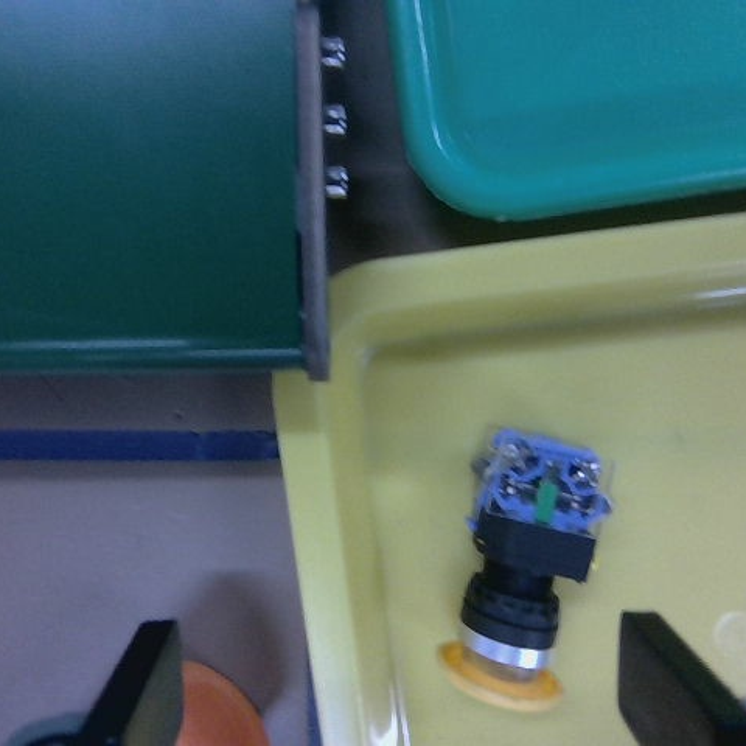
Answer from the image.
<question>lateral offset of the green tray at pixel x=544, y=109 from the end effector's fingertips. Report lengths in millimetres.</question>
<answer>50 mm right.</answer>
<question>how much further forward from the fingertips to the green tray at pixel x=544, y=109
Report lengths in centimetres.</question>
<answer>7.7 cm.</answer>
